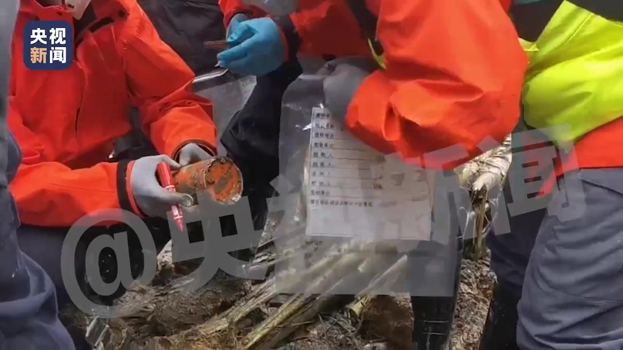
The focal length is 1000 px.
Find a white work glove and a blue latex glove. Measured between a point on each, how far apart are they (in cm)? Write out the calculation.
White work glove: at (153, 187), depth: about 150.3 cm
Blue latex glove: at (254, 48), depth: about 157.3 cm
Gap in the image plane: about 26.3 cm
Depth gap = 157.3 - 150.3 = 7.0 cm
Distance = sqrt(gap in the image plane^2 + depth gap^2) = sqrt(26.3^2 + 7.0^2) = 27.2 cm
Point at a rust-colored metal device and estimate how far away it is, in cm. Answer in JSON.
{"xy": [211, 180], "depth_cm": 146.3}
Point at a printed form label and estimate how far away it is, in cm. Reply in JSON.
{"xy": [361, 188], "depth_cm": 145.2}
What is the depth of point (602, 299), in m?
1.352
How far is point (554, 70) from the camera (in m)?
1.366
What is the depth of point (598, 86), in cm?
133.0
